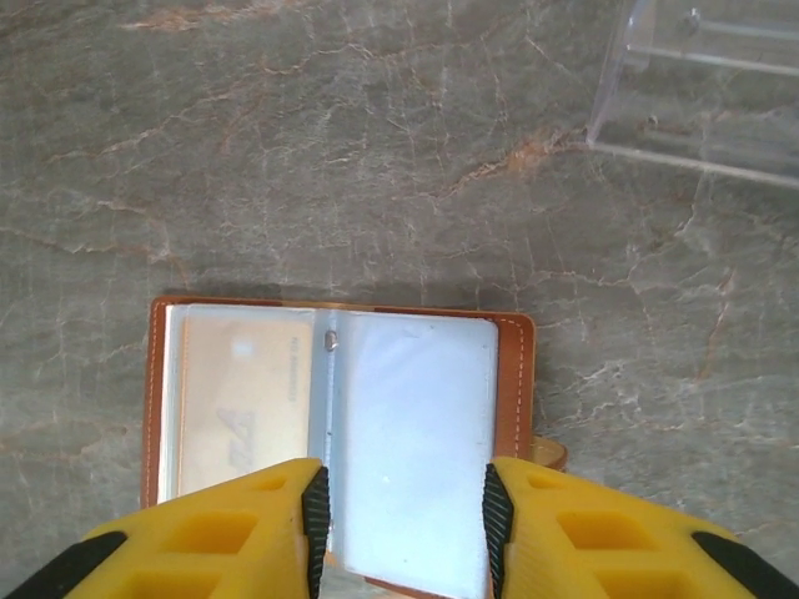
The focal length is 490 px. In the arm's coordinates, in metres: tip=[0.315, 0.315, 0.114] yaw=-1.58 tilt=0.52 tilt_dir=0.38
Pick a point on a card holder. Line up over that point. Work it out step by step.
Card holder: at (412, 412)
Going straight down, the gripper lands at: (451, 404)
Offset right in the image ≈ -0.014 m
Offset up in the image ≈ -0.004 m
Image right, in the arm's axes = (cos(yaw), sin(yaw)) = (cos(-1.58), sin(-1.58)) = (-0.009, -1.000)
Image up, in the arm's axes = (-sin(yaw), cos(yaw)) = (1.000, -0.009)
Move = offset right · image right + offset up · image up = -0.014 · (-0.009, -1.000) + (-0.004) · (1.000, -0.009) = (-0.004, 0.014) m
Goal = tip + move = (0.315, 0.315) + (-0.004, 0.014) = (0.311, 0.329) m
Distance to move = √((-0.004)² + 0.014²) = 0.015 m
Lined up to begin with (within 0.02 m)? 0.015 < 0.02, so yes
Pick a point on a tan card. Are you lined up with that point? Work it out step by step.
Tan card: at (237, 399)
Going straight down, the gripper lands at: (451, 404)
Offset right in the image ≈ -0.084 m
Offset up in the image ≈ -0.003 m
Image right, in the arm's axes = (cos(yaw), sin(yaw)) = (cos(-1.58), sin(-1.58)) = (-0.009, -1.000)
Image up, in the arm's axes = (-sin(yaw), cos(yaw)) = (1.000, -0.009)
Move = offset right · image right + offset up · image up = -0.084 · (-0.009, -1.000) + (-0.003) · (1.000, -0.009) = (-0.002, 0.084) m
Goal = tip + move = (0.315, 0.315) + (-0.002, 0.084) = (0.313, 0.399) m
Distance to move = √((-0.002)² + 0.084²) = 0.084 m
Lined up (within 0.02 m)? 0.084 ≥ 0.02, so no
